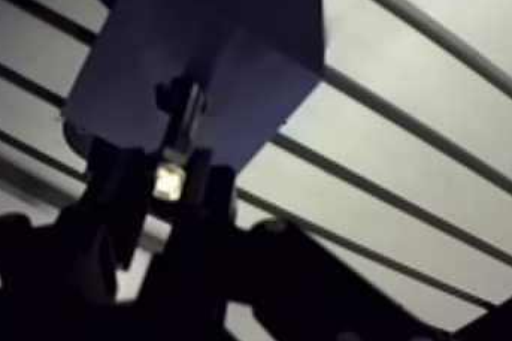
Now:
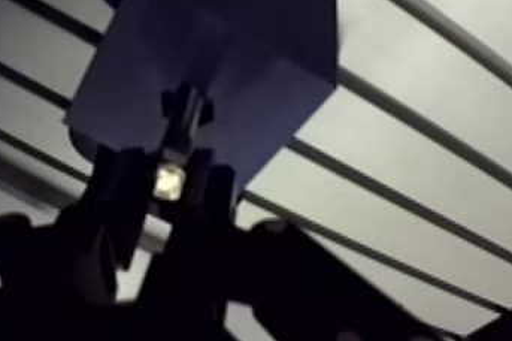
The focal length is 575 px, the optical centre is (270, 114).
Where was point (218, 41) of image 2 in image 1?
[207, 37]
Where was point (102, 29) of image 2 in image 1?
[96, 29]
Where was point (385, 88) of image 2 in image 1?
[370, 86]
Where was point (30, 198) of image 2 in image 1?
[25, 195]
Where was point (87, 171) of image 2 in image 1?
[80, 168]
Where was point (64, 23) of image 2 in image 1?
[59, 23]
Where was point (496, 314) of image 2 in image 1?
[483, 310]
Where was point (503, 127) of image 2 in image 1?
[486, 124]
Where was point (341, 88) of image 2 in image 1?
[326, 86]
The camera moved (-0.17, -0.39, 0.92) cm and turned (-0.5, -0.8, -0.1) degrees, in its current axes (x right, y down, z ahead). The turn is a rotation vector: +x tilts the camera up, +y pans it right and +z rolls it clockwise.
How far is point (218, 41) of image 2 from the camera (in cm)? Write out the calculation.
In image 1: (207, 37)
Lens distortion: small
Corrected for the turn = (207, 37) rotated by (0.5, 0.8, 0.1) degrees = (215, 32)
Shift in y = 32 - 41 = -9 px, too small to triangulate
Depth ~ 18.0 cm
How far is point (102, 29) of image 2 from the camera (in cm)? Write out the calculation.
In image 1: (96, 29)
Lens distortion: too large to triangulate
Depth ~ 26.3 cm
